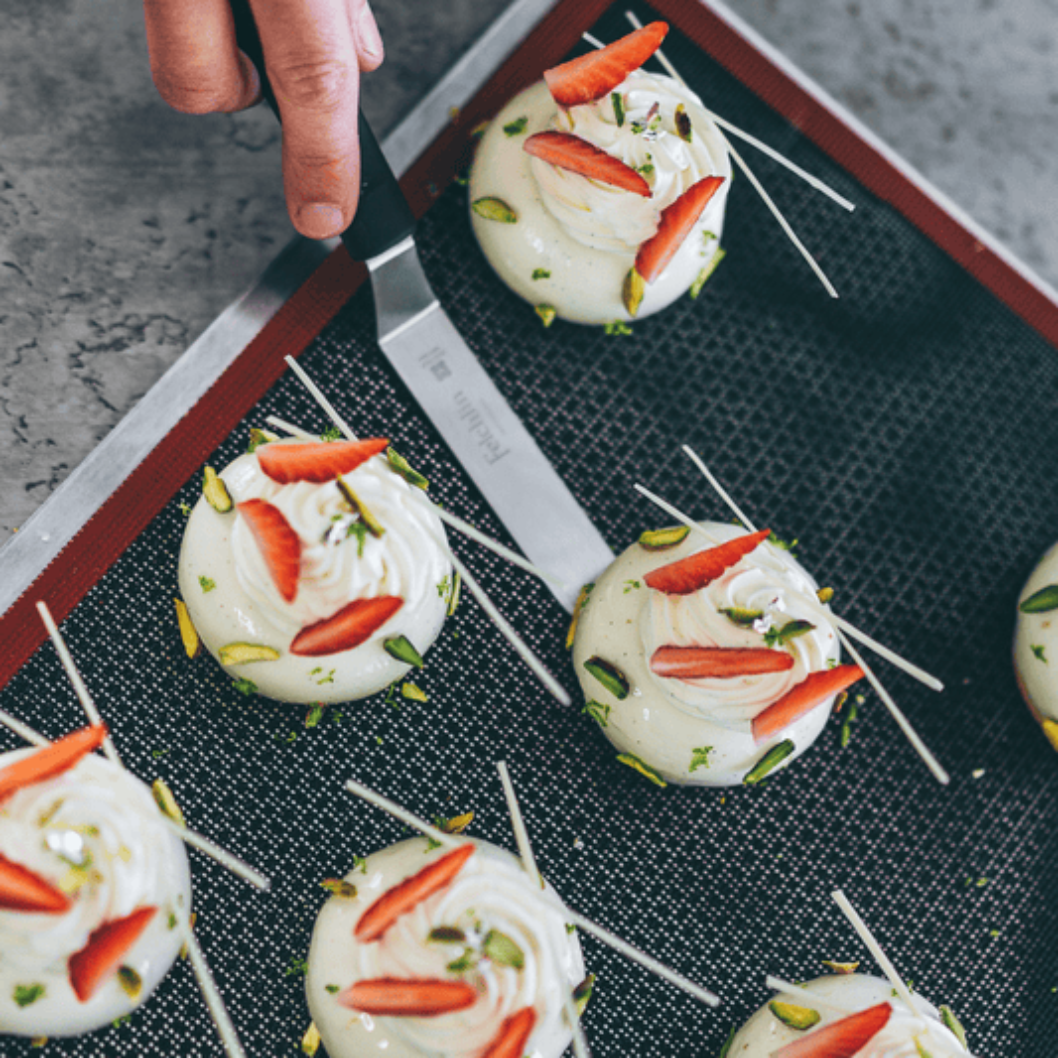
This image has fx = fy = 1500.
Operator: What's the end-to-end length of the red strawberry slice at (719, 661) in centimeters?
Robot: 3.6 centimetres or so.
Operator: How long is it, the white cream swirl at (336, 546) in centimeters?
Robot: Approximately 5.4 centimetres.
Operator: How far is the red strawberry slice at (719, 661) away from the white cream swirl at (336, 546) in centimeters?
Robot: Somewhere around 10.2 centimetres.
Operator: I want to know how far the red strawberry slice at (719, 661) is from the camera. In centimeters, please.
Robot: Around 38.5 centimetres.
